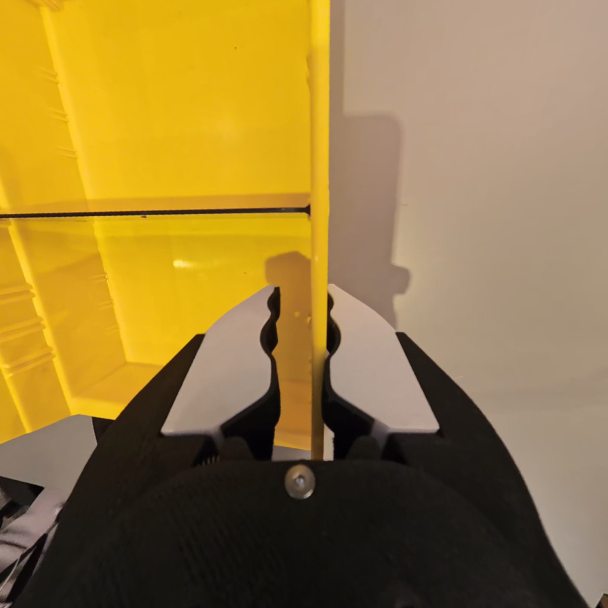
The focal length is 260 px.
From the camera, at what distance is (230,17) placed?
0.476 ft

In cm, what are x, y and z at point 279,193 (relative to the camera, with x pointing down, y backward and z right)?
(-7.2, -16.7, -1.6)

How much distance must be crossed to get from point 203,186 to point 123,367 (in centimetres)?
17.4

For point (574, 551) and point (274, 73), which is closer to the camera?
point (274, 73)

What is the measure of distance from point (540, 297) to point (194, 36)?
264 mm

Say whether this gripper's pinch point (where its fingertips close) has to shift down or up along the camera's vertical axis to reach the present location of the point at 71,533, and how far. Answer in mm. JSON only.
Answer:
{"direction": "down", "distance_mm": 49}

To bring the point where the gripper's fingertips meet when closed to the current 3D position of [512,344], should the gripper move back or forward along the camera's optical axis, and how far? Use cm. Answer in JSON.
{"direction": "forward", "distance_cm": 2.9}

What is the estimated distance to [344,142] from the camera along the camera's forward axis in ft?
0.517

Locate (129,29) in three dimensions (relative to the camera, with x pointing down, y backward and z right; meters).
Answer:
(-0.167, -0.155, -0.106)

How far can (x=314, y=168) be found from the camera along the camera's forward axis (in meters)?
0.085

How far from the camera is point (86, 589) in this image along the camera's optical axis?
3.8cm

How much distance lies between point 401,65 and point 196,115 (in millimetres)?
125

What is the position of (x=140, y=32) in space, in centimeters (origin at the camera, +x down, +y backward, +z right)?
(-16.5, -15.4, -9.9)

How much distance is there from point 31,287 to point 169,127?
0.461 ft

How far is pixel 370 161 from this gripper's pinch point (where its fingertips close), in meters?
0.093

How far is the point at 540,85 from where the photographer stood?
133 millimetres

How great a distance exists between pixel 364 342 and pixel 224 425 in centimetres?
5.2

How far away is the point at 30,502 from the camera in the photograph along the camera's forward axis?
572 mm

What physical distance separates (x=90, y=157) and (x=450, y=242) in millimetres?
256

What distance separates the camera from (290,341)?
19.6cm

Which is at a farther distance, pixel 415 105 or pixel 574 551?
pixel 574 551

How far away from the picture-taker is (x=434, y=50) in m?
0.137

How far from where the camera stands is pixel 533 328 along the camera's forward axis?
6.61 inches

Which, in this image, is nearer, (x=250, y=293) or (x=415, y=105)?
(x=415, y=105)

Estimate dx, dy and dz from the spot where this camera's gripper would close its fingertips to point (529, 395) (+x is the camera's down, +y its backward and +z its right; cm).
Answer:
(7.2, -3.6, 16.2)

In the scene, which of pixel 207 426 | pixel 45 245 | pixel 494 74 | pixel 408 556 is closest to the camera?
pixel 408 556

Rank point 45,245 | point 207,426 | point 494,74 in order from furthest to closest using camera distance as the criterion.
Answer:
point 45,245 > point 494,74 > point 207,426
